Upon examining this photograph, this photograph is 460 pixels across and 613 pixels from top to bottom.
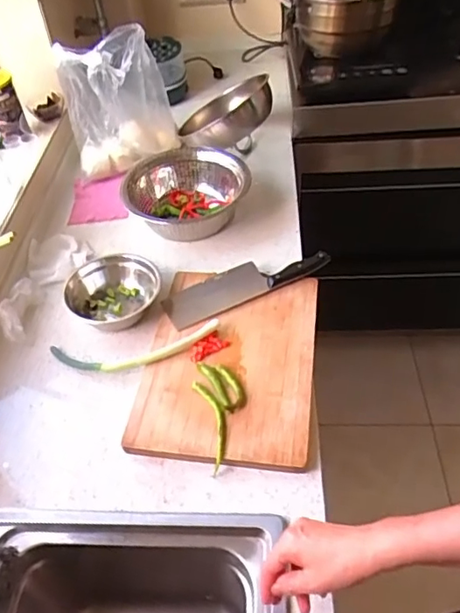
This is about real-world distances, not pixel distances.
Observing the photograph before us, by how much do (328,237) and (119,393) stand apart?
0.860m

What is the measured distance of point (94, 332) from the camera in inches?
36.13

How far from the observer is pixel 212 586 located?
0.809 meters

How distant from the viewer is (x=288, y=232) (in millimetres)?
1077

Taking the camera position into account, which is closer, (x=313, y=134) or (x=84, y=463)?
(x=84, y=463)

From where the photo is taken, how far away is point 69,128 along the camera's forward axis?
120.3cm

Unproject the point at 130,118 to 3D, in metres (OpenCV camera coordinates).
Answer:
(-0.218, -0.413, 1.194)

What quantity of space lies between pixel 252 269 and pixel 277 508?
422 millimetres

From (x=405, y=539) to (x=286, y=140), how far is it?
0.992 metres

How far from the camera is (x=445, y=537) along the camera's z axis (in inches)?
19.24

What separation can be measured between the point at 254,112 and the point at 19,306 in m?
0.664

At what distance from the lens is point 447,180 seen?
4.612ft

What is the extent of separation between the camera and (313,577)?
528 mm

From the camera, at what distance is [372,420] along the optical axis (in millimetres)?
1657

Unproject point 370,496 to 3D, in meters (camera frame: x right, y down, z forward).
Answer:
(0.390, 0.528, 1.562)

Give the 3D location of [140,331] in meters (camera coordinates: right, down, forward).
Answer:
(-0.149, 0.042, 0.912)

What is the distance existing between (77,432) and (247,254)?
1.439 feet

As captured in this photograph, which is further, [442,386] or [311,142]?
[442,386]

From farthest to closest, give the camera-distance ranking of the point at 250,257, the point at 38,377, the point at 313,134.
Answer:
the point at 313,134 > the point at 250,257 > the point at 38,377

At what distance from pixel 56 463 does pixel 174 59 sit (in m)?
1.094

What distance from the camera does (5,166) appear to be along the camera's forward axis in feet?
3.481

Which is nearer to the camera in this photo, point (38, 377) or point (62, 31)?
point (38, 377)

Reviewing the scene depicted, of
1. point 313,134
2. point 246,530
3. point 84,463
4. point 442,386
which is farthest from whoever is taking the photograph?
point 442,386
